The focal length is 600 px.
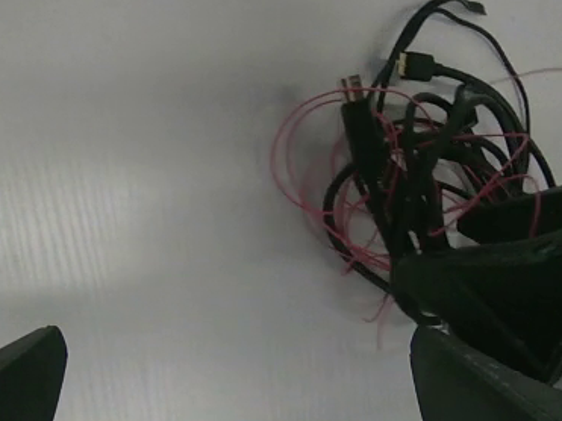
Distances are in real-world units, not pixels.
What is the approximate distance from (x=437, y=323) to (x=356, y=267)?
0.07 meters

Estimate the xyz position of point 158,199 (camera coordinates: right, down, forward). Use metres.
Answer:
(-0.057, -0.005, 0.276)

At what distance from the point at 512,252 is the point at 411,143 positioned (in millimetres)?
100

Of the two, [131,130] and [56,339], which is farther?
[131,130]

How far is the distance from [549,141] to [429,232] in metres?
0.22

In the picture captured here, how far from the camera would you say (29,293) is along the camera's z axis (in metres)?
0.24

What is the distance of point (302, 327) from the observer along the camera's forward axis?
1.060ft

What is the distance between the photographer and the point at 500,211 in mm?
283

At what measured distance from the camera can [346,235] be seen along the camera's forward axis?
33.5cm

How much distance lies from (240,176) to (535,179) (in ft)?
0.82

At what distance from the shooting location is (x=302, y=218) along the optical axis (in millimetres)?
325

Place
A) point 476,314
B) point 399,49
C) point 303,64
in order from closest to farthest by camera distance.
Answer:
point 476,314 → point 303,64 → point 399,49

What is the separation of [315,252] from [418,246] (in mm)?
58

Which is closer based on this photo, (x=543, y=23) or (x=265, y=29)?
(x=265, y=29)

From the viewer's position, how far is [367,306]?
13.84 inches

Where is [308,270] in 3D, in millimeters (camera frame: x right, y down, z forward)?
(15, 33, 326)

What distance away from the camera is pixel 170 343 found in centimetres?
27.7

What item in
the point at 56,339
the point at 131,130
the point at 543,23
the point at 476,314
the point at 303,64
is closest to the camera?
the point at 56,339

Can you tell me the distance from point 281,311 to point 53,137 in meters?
0.14

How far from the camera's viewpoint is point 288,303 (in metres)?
0.32

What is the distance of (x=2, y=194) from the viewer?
9.27 inches

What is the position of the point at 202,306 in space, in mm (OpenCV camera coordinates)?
(-39, 47, 287)

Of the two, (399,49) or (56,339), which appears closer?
(56,339)
